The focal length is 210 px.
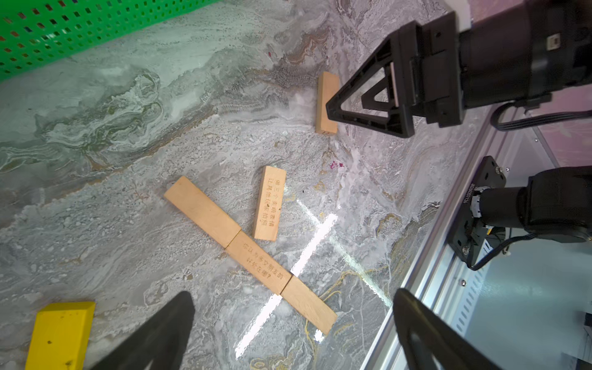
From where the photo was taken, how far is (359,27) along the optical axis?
317 mm

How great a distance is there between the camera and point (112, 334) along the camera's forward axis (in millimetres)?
179

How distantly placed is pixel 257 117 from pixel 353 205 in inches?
6.48

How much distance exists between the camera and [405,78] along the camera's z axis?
136 mm

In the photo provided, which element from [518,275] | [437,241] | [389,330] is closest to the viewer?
[389,330]

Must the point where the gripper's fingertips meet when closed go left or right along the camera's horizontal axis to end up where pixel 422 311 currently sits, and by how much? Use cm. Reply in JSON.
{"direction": "right", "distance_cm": 4.8}

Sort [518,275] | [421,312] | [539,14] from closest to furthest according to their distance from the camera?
[421,312] → [539,14] → [518,275]

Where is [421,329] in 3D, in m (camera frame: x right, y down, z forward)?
(0.046, 0.050, 0.075)

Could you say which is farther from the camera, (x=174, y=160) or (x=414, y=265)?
(x=414, y=265)

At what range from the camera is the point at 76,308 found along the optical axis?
16.1cm

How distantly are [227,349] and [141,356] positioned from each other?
18.4 centimetres

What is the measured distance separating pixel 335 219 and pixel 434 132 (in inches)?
9.73

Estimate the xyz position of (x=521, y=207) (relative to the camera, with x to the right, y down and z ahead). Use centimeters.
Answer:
(34.4, 3.6, 31.2)

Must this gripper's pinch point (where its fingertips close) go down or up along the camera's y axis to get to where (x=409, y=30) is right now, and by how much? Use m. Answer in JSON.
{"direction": "up", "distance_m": 0.138}

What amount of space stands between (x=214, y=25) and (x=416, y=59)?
217mm

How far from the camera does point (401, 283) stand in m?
0.305

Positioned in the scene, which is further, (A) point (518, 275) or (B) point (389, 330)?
(A) point (518, 275)

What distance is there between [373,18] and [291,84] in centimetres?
19.2

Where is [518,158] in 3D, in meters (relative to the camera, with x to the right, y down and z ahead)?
(0.497, -0.048, 0.456)

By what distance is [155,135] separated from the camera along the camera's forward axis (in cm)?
20.4

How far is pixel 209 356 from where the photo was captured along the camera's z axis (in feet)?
0.672

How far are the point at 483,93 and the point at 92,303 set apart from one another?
13.19 inches

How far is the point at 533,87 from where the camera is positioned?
5.01 inches

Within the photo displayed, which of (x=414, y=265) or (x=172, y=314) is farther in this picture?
(x=414, y=265)

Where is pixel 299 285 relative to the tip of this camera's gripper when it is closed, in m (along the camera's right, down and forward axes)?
(0.007, 0.058, 0.135)

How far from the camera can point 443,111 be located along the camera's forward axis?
14.1cm

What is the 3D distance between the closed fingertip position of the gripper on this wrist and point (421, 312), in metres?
0.051
